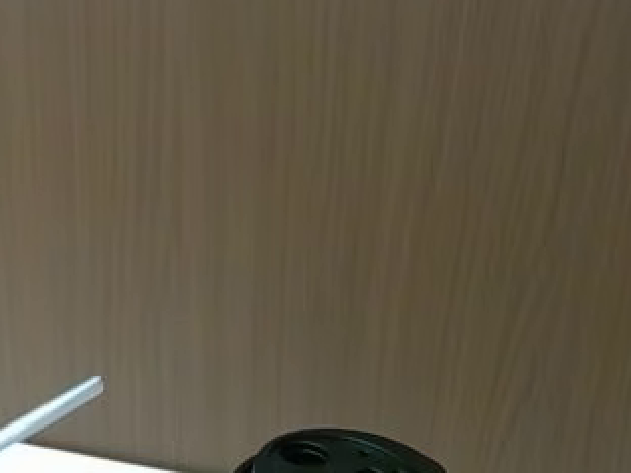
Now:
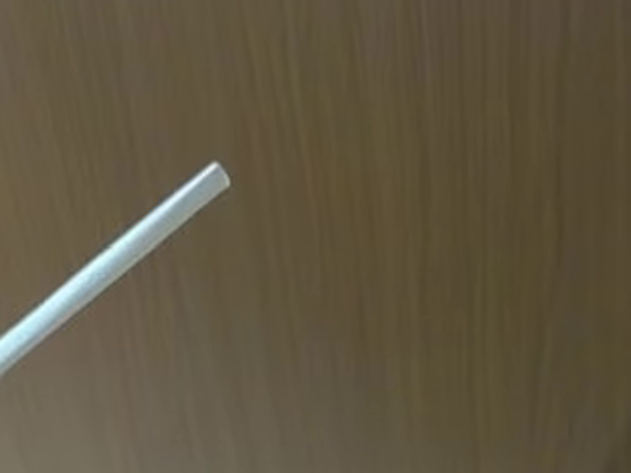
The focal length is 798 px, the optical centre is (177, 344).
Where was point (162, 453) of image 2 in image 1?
[129, 366]
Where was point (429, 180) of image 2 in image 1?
[444, 122]
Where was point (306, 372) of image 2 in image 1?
[289, 300]
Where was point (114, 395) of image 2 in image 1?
[91, 300]
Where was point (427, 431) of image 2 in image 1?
[396, 373]
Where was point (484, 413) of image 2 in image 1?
[454, 361]
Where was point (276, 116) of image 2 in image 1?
[308, 35]
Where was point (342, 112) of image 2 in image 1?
[374, 41]
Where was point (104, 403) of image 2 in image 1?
[79, 307]
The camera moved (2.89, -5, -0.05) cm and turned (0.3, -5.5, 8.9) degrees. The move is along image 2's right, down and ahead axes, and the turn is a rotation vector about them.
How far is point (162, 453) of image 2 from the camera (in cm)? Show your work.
Match in image 1: (129, 366)
Lens distortion: small
Corrected for the turn = (129, 366) rotated by (-0.3, 5.5, -8.9) degrees = (210, 371)
Shift in y = 371 - 453 = -82 px
Pixels from centre = 371 - 344 = 27 px
Depth = (focal length × move down - pixels from centre × move ahead) / shift = (798 × (-5) - 27 × (-0.05)) / (-82) = (-3990 - (-1.35)) / (-82) = -3988.65 / (-82) = 48.6 cm
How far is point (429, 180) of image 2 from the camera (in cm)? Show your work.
Match in image 1: (444, 122)
Lens distortion: small
Corrected for the turn = (444, 122) rotated by (-0.3, 5.5, -8.9) degrees = (492, 73)
Shift in y = 73 - 180 = -107 px
Pixels from centre = 73 - 344 = -271 px
Depth = (focal length × move down - pixels from centre × move ahead) / shift = (798 × (-5) - (-271) × (-0.05)) / (-107) = (-3990 - 13.55) / (-107) = -4003.55 / (-107) = 37.4 cm
